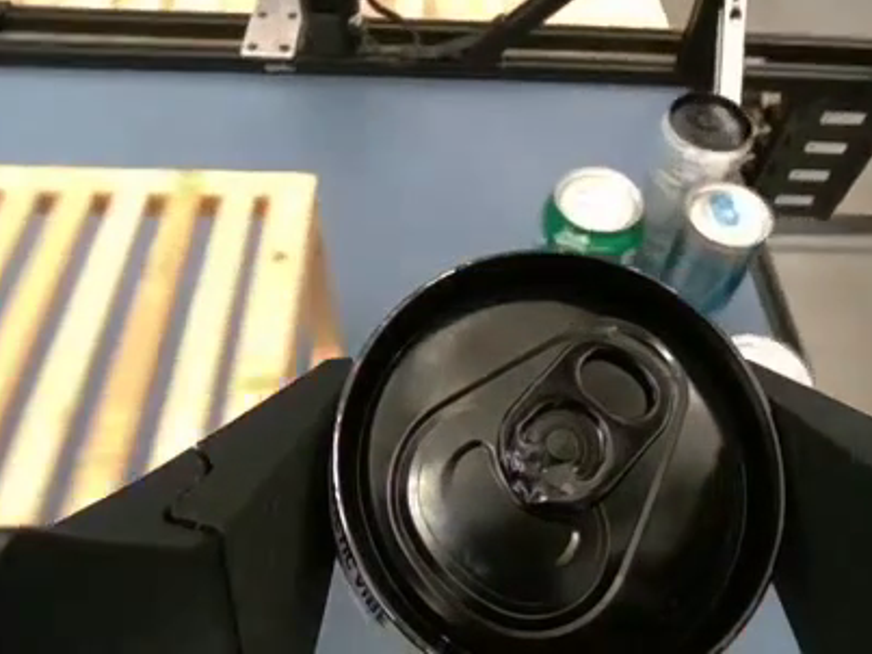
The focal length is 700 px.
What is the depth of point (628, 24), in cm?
75.6
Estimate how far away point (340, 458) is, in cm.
8.3
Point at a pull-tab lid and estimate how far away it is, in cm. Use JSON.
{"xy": [548, 484], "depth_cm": 8.3}
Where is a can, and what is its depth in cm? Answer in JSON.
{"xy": [591, 217], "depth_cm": 43.8}
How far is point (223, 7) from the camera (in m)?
0.770
